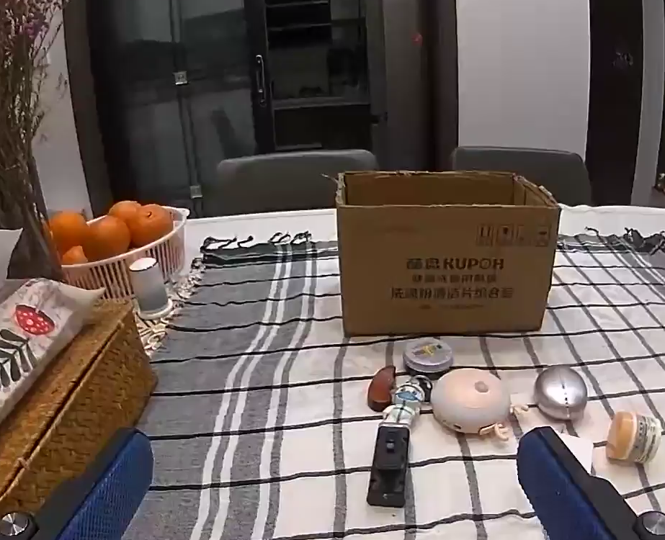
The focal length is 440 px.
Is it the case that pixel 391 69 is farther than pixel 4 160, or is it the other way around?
pixel 391 69

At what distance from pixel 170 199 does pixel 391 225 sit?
1678mm

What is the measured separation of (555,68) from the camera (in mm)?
1500

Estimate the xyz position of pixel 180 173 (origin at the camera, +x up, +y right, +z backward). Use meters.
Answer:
(0.431, -0.661, -1.830)

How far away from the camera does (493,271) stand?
17.26 inches

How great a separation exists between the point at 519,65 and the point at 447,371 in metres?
1.547

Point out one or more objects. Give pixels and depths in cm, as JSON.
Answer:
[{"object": "open box", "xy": [448, 263], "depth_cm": 43.7}, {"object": "tin", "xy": [426, 356], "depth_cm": 41.9}, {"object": "pale round gadget", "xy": [470, 401], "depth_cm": 34.2}, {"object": "black clip", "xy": [387, 464], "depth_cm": 27.9}, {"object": "figurine", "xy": [407, 397], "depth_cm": 36.2}]

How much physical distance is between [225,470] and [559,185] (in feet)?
3.145

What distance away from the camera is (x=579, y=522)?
69 millimetres

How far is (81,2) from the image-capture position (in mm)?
1400

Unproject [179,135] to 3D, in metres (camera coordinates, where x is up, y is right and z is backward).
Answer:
(0.585, -0.651, -1.755)

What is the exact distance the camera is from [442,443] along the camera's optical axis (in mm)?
339

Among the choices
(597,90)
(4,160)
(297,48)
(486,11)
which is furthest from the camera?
(597,90)

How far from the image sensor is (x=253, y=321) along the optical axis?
531mm

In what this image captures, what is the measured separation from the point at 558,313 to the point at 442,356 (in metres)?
0.200

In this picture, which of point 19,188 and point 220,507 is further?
point 19,188

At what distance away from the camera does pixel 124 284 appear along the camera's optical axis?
0.589 meters

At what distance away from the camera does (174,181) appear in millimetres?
1844
